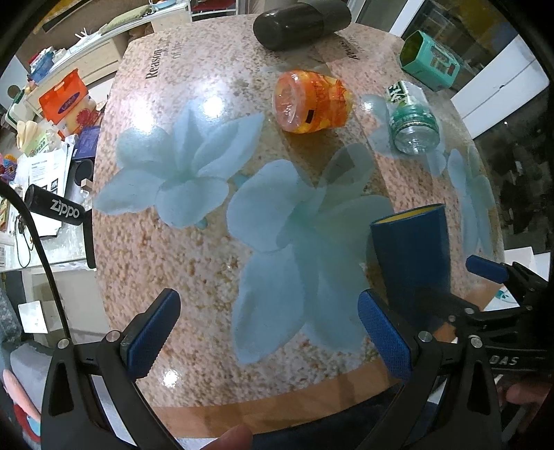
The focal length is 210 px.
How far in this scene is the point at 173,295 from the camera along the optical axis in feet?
0.332

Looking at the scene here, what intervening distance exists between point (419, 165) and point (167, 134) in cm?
31.2

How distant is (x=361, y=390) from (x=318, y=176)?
242 millimetres

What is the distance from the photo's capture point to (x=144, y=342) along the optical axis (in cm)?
6.7

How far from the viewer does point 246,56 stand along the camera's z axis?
0.225 m

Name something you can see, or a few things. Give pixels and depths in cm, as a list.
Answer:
- orange jar (312, 102): 15.1 cm
- green bottle (412, 119): 17.1 cm

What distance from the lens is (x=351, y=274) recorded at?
0.629 ft

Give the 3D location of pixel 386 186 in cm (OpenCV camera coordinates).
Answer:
(12.8, -4.9, 21.2)

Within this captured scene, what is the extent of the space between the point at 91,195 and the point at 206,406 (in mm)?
261

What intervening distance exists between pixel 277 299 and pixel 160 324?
0.115m

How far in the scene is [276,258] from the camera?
18.7 cm

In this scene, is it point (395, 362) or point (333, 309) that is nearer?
point (395, 362)

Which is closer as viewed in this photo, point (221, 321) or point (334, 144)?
point (221, 321)

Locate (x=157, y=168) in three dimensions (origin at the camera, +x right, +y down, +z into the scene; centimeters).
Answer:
(-11.7, -6.3, 18.8)

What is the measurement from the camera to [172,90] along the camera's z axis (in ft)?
0.670

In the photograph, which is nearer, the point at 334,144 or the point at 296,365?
the point at 296,365

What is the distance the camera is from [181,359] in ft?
0.532

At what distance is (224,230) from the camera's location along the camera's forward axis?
186 mm
